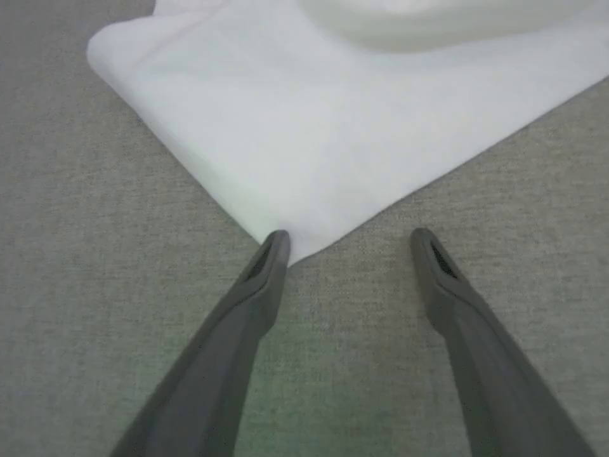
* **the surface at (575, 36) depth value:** 3.6 in
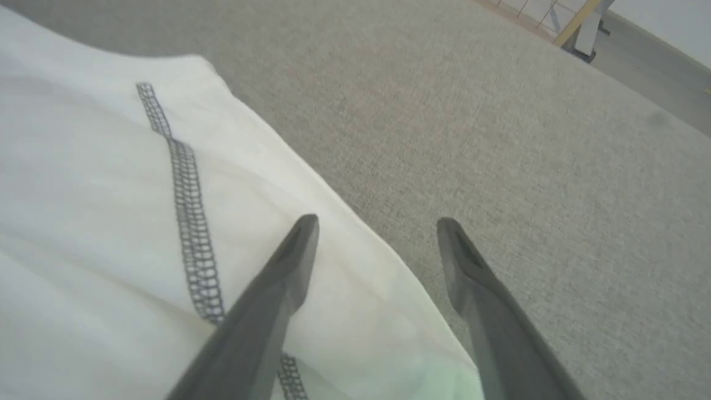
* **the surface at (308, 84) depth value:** 6.4 in
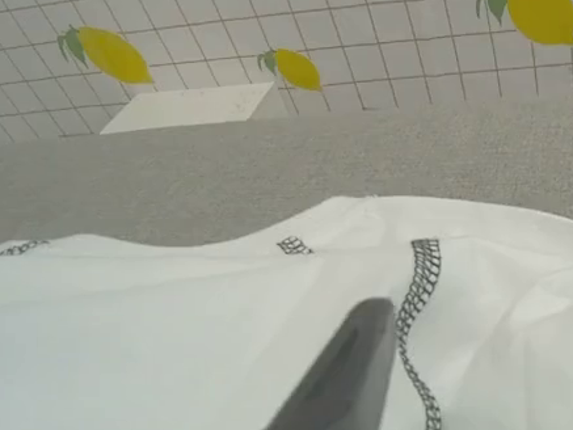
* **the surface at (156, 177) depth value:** 14.0 in
